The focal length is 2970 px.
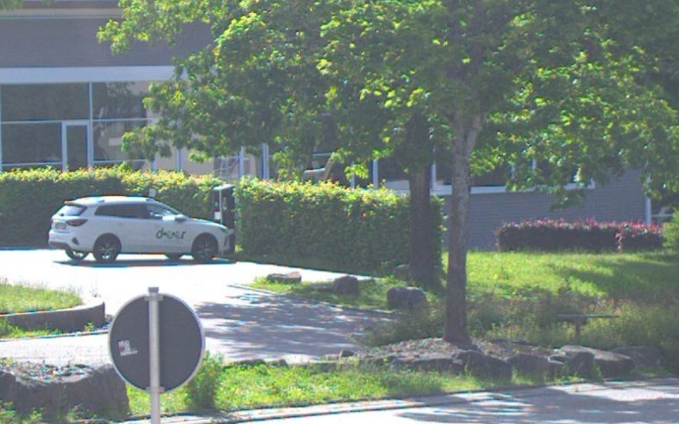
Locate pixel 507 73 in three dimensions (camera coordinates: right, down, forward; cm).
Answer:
(238, -195, 4226)

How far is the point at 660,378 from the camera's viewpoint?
4349 cm

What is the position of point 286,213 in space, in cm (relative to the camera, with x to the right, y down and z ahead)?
(-132, 5, 7399)

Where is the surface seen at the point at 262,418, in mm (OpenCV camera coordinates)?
(-814, 2164, 31338)

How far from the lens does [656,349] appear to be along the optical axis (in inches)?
1762

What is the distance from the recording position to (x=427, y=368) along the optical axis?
4056cm

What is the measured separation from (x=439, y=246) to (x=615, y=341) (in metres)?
17.9

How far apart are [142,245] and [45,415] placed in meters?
43.6

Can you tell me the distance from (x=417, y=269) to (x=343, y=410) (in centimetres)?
3499

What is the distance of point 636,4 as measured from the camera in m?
39.7

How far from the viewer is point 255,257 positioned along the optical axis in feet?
241

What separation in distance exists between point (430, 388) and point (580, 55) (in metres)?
6.81

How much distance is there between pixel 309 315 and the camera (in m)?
56.7

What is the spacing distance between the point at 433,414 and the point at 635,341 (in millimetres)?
12123

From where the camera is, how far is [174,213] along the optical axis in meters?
72.2

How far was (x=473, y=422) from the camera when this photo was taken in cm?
3201

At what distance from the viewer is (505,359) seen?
4074 centimetres
